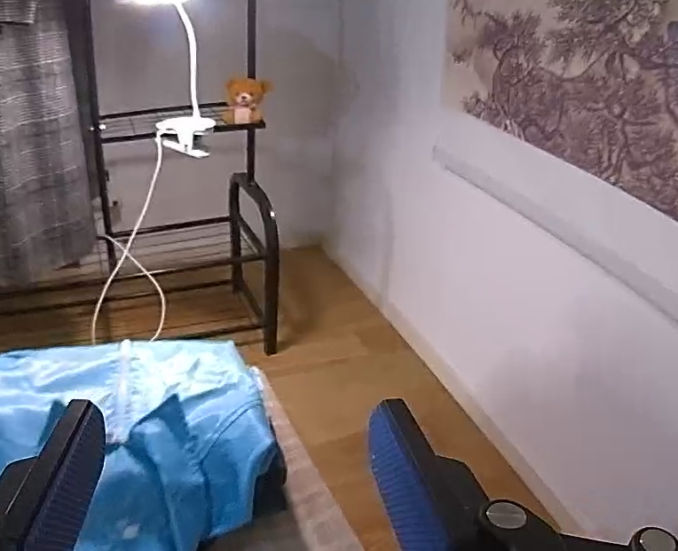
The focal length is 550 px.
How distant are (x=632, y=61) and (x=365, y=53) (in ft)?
2.754

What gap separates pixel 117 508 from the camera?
0.393 metres

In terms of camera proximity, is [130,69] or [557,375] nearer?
[557,375]

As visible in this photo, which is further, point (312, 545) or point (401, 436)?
point (312, 545)

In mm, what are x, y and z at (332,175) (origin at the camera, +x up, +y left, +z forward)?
(302, 17, 1641)

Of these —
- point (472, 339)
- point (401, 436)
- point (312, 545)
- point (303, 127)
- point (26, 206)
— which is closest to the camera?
point (401, 436)

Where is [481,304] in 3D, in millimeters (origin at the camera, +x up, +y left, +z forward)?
(-59, -291, 1087)

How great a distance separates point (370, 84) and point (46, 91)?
32.82 inches

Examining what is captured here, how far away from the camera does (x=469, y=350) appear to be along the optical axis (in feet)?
3.740

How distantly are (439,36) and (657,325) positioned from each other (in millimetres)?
723

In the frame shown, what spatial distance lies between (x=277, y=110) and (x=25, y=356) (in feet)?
3.745

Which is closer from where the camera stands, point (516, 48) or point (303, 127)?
point (516, 48)

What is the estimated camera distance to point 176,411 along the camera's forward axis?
44.7 cm

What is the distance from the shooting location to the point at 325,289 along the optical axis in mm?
1536

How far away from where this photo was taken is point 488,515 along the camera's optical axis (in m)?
0.079

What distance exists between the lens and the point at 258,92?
1047 mm

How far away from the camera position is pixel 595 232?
78.9 cm

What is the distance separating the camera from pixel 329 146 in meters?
1.599

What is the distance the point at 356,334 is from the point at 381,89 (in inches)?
24.25

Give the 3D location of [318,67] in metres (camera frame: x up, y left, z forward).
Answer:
(0.585, 0.045, 1.471)

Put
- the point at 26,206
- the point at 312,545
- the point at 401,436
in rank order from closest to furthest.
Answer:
the point at 401,436 < the point at 312,545 < the point at 26,206

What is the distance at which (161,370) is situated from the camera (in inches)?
20.18

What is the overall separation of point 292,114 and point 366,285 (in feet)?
1.716
